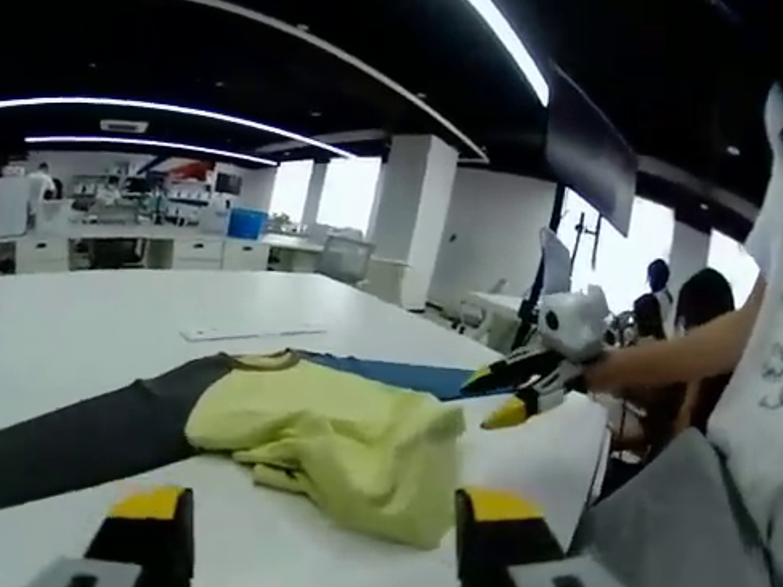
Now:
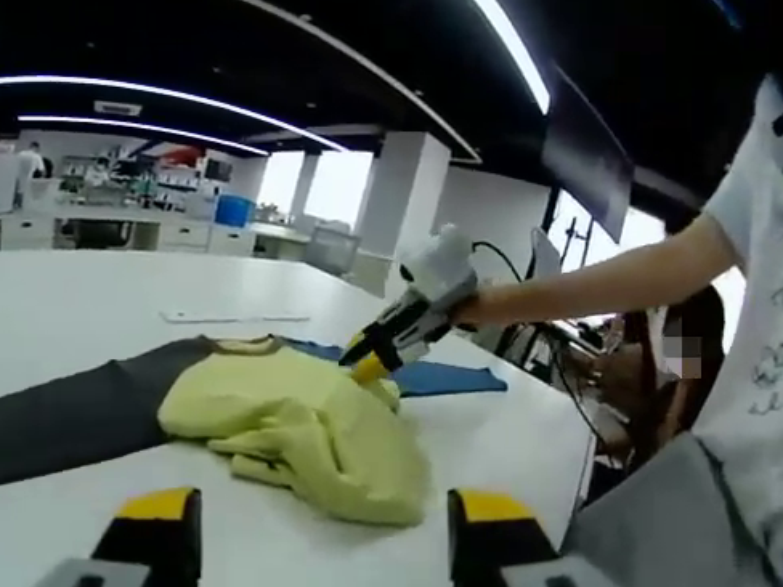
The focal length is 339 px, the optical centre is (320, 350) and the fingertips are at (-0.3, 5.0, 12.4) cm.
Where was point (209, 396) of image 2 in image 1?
[231, 411]
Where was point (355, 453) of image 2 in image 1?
[372, 461]
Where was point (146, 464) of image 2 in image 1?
[175, 476]
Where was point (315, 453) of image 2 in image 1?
[332, 462]
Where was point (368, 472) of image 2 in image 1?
[385, 480]
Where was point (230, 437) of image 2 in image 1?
[252, 448]
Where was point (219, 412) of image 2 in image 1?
[241, 426]
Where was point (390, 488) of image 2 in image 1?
[408, 496]
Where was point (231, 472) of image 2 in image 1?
[253, 481]
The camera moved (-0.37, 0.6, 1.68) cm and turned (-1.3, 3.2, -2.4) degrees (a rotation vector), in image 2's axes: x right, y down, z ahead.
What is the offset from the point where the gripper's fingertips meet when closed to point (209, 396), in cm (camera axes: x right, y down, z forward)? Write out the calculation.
Match in image 1: (231, 411)
Lens distortion: small
Corrected for the turn = (231, 411) rotated by (1.3, -3.2, 2.4) degrees = (208, 400)
Parallax in y = 400 − 396 = 4 px, too small to triangulate
Estimated depth ≈ 33.6 cm
Right of the camera ≈ -11.5 cm
Down from the camera ≈ 4.8 cm
Offset = (right, down, depth) − fingertips = (-11.5, 4.8, 33.6) − (-0.3, 5.0, 12.4) = (-11.2, -0.2, 21.2) cm
Would the fingertips close on that exact spot? no
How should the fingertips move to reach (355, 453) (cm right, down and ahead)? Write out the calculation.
Match in image 1: (372, 461)
Lens distortion: small
Corrected for the turn = (372, 461) rotated by (1.3, -3.2, 2.4) degrees = (348, 454)
Parallax in x = 348 − 355 = -7 px, too small to triangulate
Estimated depth ≈ 25.4 cm
Right of the camera ≈ 2.7 cm
Down from the camera ≈ 7.9 cm
Offset = (right, down, depth) − fingertips = (2.7, 7.9, 25.4) − (-0.3, 5.0, 12.4) = (3.0, 2.9, 13.0) cm
Would the fingertips close on that exact spot? no
